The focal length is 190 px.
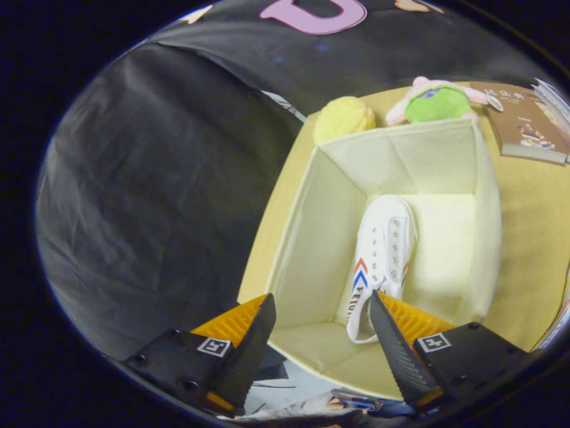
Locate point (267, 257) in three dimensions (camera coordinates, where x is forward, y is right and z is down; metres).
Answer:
(0.540, -0.053, 0.138)

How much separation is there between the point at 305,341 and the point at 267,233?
0.42 meters

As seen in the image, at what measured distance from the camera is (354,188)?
29.2cm

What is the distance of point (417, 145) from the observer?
16.4 cm

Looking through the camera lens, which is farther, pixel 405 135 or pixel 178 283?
pixel 178 283

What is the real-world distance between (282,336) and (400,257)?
0.18 m

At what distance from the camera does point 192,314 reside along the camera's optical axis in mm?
540

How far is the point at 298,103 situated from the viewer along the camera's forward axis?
29.44 inches

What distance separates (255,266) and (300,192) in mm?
399

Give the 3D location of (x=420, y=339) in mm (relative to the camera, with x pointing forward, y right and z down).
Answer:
(54, 58, 67)

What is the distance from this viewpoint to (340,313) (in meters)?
0.27

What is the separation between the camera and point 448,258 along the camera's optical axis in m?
0.19

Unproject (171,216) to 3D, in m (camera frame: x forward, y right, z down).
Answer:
(0.549, -0.366, 0.005)

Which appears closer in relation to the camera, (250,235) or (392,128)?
(392,128)

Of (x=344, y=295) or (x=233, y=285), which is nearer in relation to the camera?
(x=344, y=295)

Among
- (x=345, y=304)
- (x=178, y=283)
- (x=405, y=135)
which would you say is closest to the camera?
(x=405, y=135)

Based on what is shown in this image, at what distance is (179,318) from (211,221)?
1.360ft

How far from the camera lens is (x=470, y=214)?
179 millimetres

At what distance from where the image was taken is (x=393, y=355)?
0.207ft

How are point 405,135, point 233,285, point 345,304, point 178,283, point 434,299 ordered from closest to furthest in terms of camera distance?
point 405,135 < point 434,299 < point 345,304 < point 178,283 < point 233,285

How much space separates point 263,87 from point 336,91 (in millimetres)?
319

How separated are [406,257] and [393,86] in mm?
738

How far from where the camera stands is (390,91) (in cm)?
42.2
